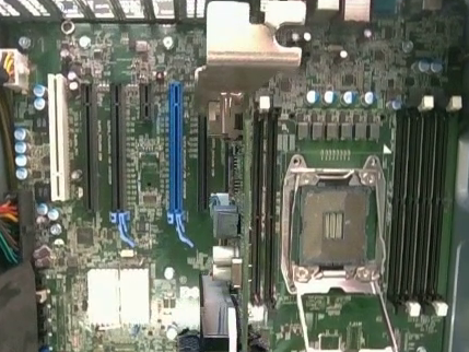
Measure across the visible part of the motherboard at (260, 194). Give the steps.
Physical size ≈ 30.6 cm
Edge pixels: (33, 190), (451, 198)
Apparent size = √((451 − 33)² + (198 − 190)²) = 418 px
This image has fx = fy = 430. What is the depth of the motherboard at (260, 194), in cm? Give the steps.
Distance = focal length × physical size / apparent size = 430 × 30.6 / 418 = 31.5 cm
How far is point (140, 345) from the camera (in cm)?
32.4
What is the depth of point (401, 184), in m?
0.311
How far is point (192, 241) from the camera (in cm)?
31.6
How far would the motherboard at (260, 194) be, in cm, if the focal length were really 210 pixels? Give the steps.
Distance = focal length × physical size / apparent size = 210 × 30.6 / 418 = 15.4 cm
